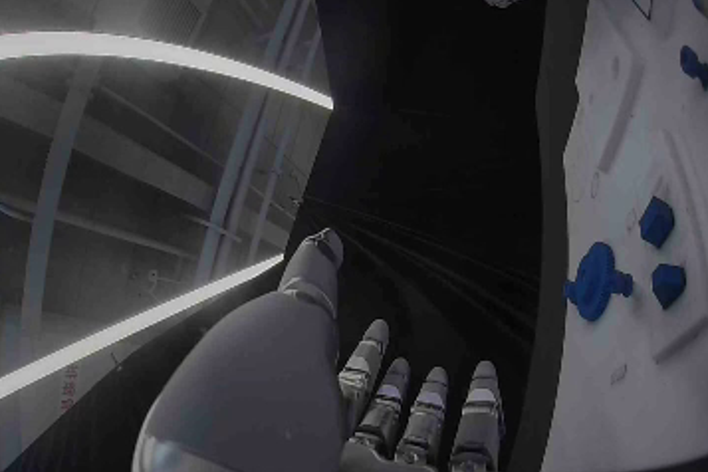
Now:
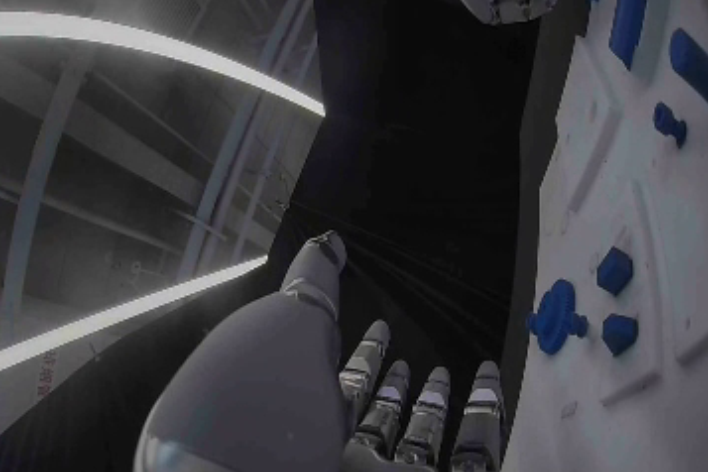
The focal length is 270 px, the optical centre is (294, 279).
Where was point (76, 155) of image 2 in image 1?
[86, 170]
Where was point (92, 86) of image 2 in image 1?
[98, 100]
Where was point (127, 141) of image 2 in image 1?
[137, 152]
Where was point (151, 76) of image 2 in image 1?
[157, 85]
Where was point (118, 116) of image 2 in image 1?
[126, 127]
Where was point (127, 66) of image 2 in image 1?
[132, 78]
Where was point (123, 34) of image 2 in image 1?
[127, 45]
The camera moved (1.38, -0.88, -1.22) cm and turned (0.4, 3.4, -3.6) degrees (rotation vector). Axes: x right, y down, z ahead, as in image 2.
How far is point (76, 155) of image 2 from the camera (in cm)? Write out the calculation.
Same point in image 1: (86, 170)
Lens distortion: too large to triangulate
Depth by eye ≈ 166.6 cm
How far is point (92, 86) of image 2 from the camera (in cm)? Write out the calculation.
Same point in image 1: (98, 100)
Lens distortion: too large to triangulate
Depth by eye ≈ 156.1 cm
